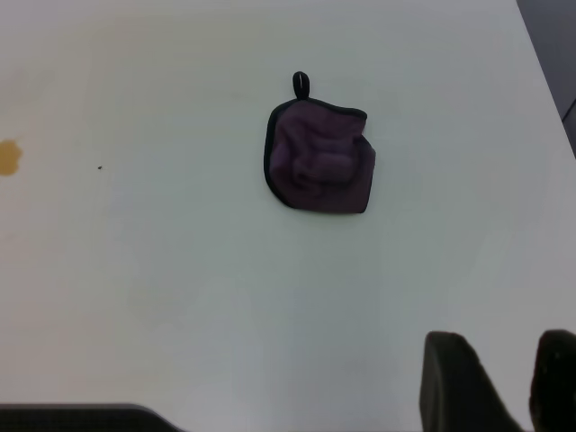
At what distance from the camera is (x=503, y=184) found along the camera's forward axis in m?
0.584

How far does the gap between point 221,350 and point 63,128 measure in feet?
1.024

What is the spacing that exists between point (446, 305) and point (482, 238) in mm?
86

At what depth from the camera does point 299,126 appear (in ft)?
1.928

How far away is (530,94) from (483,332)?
31.6 cm

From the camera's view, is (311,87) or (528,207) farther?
(311,87)

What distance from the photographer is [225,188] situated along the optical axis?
571mm

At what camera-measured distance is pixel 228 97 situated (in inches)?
25.11

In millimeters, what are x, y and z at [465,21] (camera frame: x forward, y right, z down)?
(720, 238, -260)

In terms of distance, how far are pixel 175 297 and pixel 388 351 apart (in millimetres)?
198

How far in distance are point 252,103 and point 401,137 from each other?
17.5 centimetres

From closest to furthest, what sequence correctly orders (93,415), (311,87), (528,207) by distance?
(93,415)
(528,207)
(311,87)

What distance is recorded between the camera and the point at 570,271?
1.746 ft

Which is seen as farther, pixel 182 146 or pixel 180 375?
pixel 182 146

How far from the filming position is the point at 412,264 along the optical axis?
531 mm

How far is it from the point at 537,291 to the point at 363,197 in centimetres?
18.5

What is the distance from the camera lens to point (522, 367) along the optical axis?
48.1cm

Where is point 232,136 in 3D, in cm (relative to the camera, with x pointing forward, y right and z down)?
(60.8, -5.6, -9.4)

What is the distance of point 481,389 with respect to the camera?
0.319 ft

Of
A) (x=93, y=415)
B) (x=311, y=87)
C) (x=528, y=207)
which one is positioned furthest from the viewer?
(x=311, y=87)

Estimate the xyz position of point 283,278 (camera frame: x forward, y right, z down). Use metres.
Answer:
(0.518, 0.000, 0.055)

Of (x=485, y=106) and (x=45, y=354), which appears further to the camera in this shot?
(x=485, y=106)

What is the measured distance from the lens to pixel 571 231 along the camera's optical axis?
556mm
